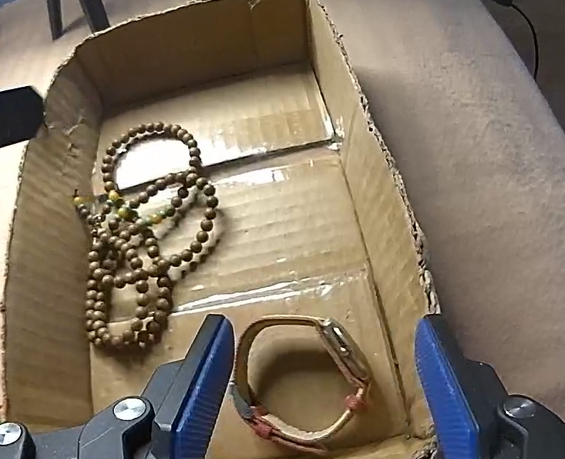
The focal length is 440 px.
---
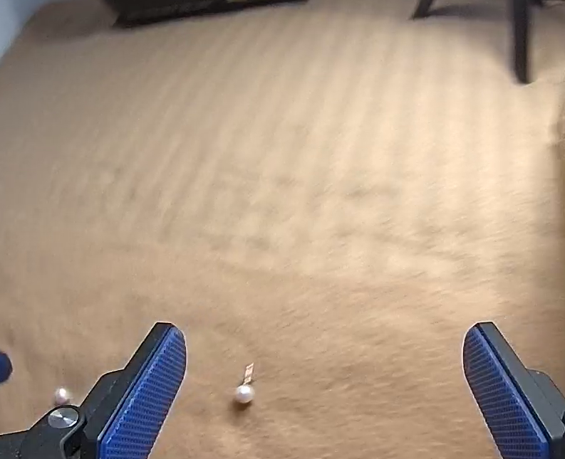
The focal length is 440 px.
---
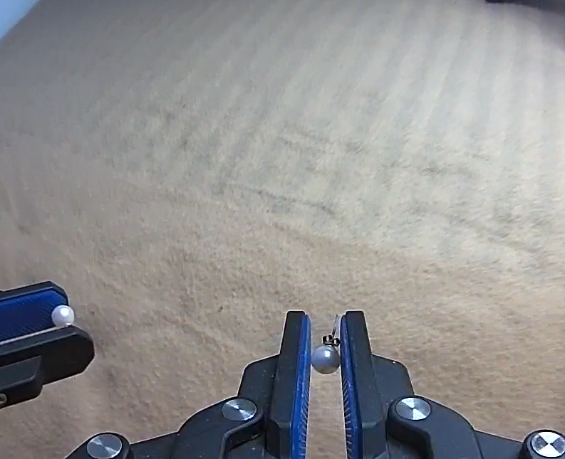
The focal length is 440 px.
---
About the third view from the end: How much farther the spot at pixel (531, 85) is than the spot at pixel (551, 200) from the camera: 4.6 cm.
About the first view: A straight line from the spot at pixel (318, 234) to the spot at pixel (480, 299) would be 9.0 cm long.
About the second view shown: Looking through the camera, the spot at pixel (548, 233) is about 19.7 cm away.
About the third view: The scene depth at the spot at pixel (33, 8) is 48.2 cm.
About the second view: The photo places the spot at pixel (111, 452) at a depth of 7.2 cm.
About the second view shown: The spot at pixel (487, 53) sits 29.4 cm from the camera.
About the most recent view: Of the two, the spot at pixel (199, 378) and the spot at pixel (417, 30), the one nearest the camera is the spot at pixel (199, 378).
